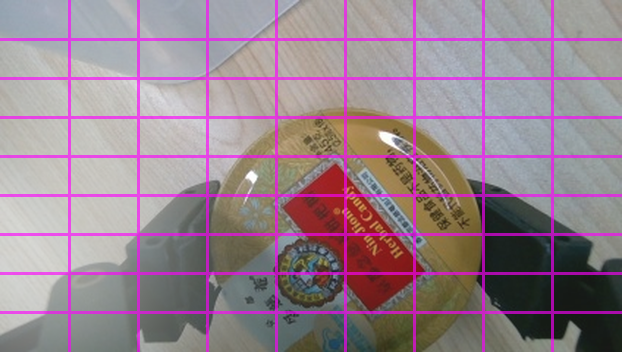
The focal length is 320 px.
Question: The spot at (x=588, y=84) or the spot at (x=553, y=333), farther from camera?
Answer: The spot at (x=588, y=84).

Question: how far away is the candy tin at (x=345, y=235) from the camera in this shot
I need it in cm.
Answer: 8.1 centimeters.

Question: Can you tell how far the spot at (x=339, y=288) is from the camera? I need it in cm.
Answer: 7.8 centimeters.

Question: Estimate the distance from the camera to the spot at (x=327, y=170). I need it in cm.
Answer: 6.9 centimeters.

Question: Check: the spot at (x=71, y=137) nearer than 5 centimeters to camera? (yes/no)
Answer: No.

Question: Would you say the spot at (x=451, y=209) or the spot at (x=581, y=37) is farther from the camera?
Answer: The spot at (x=581, y=37).

